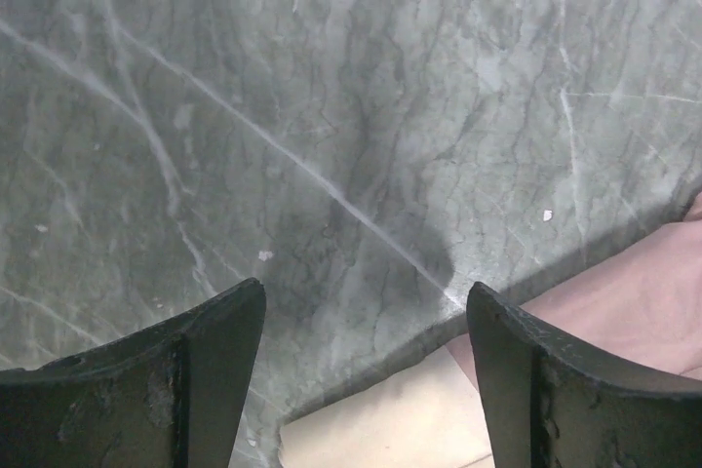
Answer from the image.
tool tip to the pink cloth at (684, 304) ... 14.2 cm
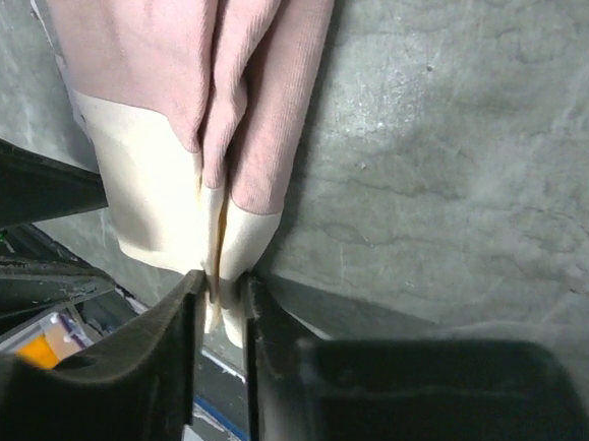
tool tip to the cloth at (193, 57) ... 7.7 cm
